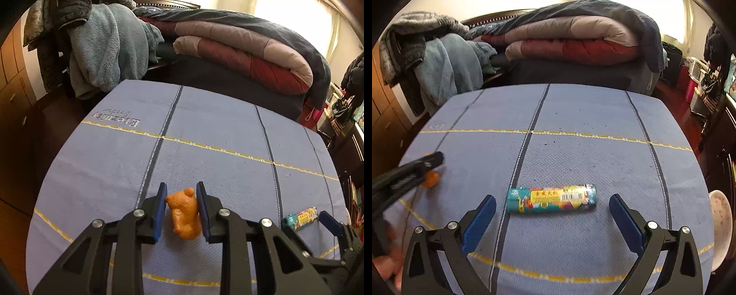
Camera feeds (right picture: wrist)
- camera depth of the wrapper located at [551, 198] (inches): 4.5
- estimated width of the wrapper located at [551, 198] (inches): 0.9
